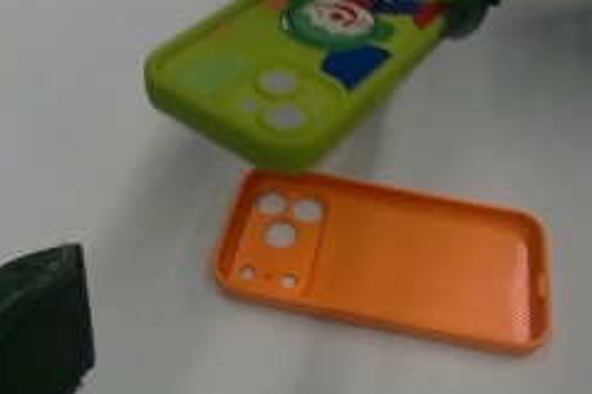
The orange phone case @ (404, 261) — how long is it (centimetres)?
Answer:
15.4
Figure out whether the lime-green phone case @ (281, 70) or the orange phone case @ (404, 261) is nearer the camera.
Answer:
lime-green phone case
